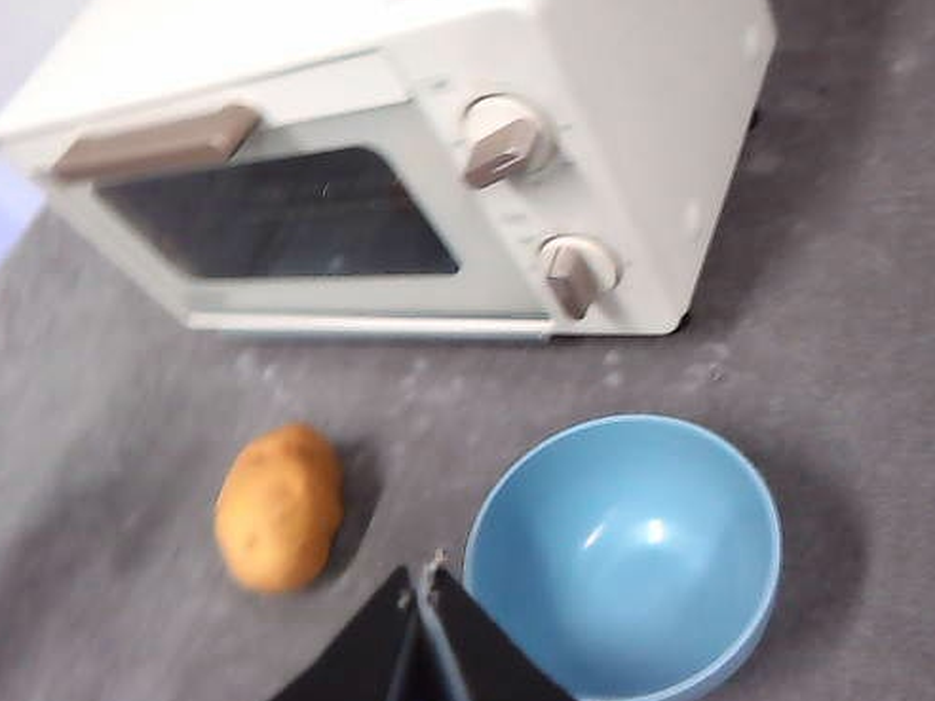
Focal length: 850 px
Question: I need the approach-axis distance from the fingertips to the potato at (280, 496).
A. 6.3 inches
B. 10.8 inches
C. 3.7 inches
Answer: B

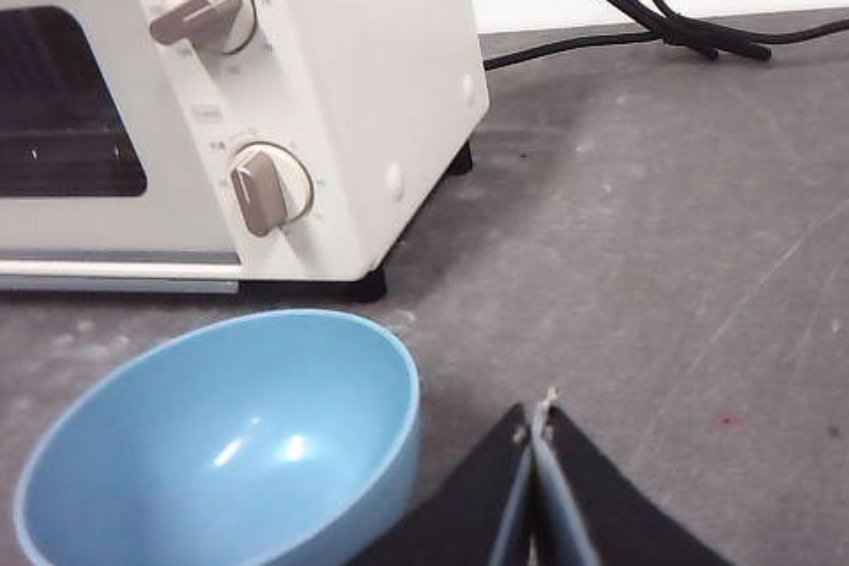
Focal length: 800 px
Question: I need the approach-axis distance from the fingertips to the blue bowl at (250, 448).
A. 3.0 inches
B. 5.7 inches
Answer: B

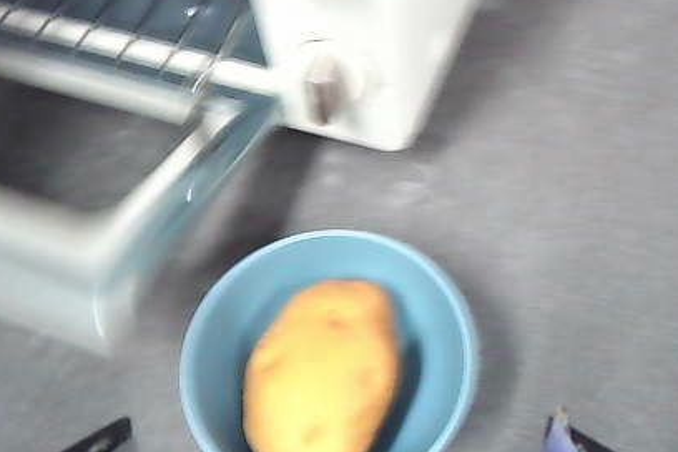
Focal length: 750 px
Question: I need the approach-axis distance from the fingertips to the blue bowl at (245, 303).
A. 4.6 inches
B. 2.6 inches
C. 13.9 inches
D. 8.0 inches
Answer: D

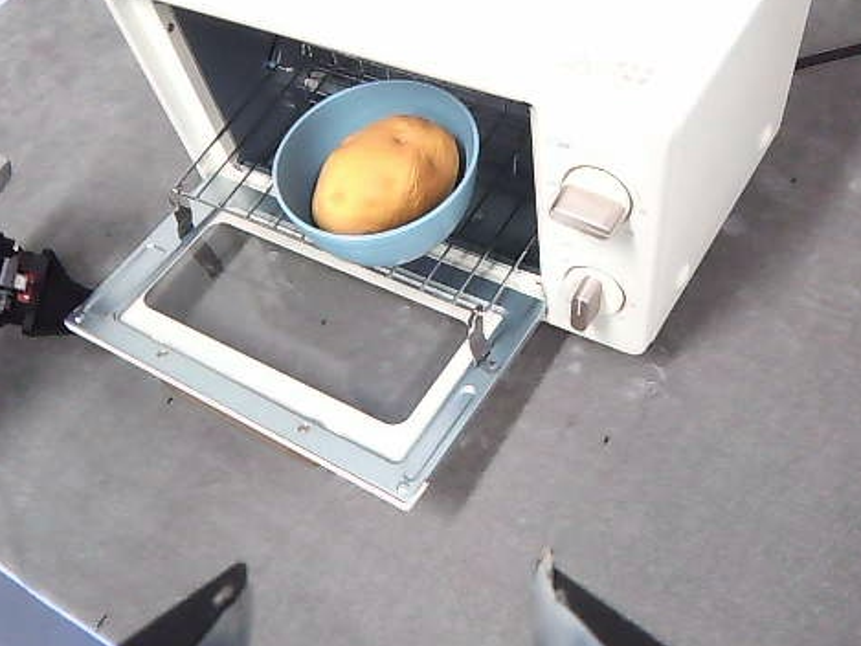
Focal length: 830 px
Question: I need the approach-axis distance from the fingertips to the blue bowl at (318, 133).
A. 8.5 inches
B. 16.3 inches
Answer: B

